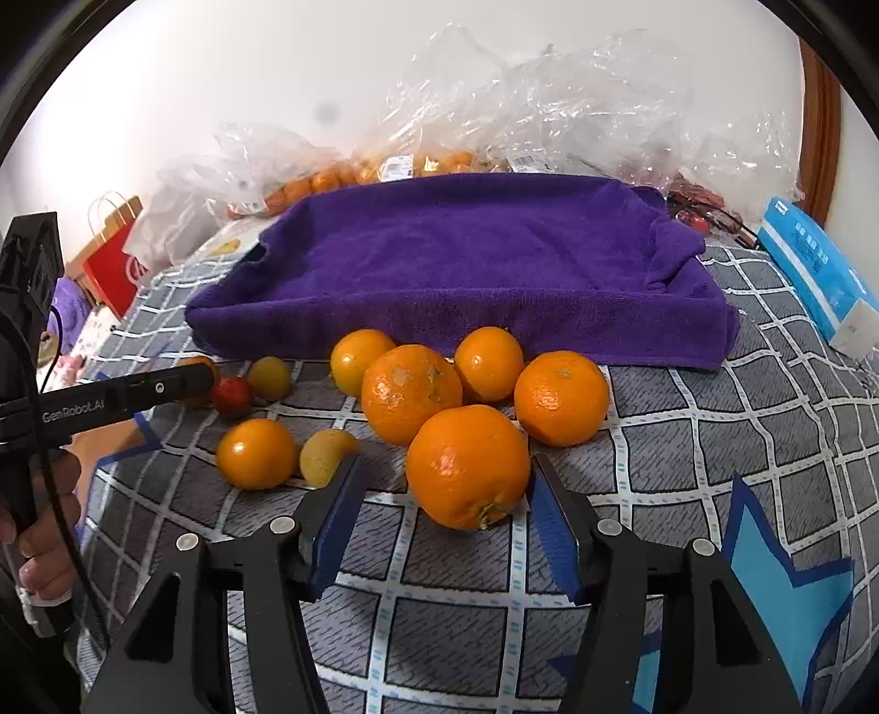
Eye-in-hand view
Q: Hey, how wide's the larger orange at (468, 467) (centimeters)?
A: 3.8 centimeters
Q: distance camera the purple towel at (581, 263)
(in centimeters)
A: 21.3 centimeters
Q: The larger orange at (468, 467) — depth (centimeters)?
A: 9.3 centimeters
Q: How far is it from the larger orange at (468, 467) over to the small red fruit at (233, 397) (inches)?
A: 5.3 inches
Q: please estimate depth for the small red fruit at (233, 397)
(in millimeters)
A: 155 millimeters
